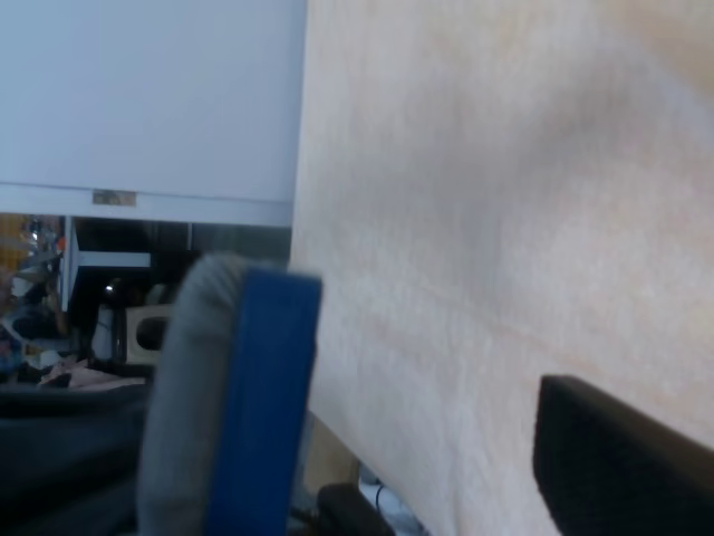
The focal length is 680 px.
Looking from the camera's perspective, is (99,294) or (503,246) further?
(99,294)

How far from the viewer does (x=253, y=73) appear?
29.05 inches

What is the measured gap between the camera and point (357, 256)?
649 millimetres

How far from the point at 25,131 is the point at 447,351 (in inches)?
16.71

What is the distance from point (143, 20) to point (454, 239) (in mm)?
403

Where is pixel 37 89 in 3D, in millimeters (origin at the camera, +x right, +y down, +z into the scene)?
(-293, -173, 622)

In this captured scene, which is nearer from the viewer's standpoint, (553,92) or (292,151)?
(553,92)

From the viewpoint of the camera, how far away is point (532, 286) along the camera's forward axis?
42.6 centimetres

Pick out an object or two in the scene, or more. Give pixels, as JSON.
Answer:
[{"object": "eraser", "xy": [262, 391]}]

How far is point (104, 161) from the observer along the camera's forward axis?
25.17 inches

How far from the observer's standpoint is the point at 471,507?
0.49 m

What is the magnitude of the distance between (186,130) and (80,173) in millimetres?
110

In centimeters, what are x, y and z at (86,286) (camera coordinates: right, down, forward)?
(-90.8, 1.2, 226.1)

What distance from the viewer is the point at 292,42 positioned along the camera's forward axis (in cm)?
75.5

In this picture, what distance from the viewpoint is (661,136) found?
344 mm

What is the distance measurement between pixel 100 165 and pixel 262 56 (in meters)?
0.22

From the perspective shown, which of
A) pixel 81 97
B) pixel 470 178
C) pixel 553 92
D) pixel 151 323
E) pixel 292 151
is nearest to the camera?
pixel 553 92

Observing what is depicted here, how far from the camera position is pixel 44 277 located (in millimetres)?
2294
